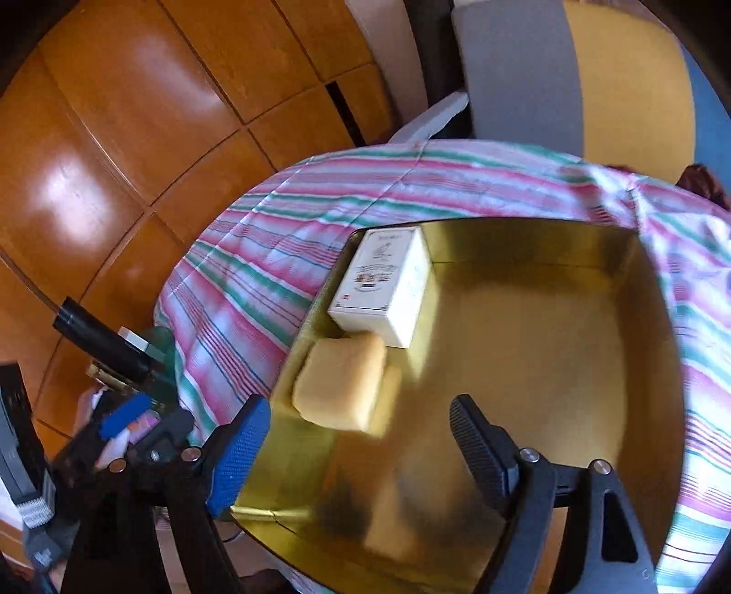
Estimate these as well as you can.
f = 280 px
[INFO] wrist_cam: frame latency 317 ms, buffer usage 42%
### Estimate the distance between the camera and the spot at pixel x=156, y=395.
About 377mm from the camera.

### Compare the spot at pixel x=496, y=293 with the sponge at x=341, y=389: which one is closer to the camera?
The closer one is the sponge at x=341, y=389.

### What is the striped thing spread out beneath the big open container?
A striped cloth.

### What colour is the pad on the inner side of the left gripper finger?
The pad on the left gripper finger is blue.

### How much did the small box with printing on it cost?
The photo can't show what the box cost, so I can't tell.

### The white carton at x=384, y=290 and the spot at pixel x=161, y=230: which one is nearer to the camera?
The white carton at x=384, y=290, I think.

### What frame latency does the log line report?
317 ms

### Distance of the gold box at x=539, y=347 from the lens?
Approximately 182mm.

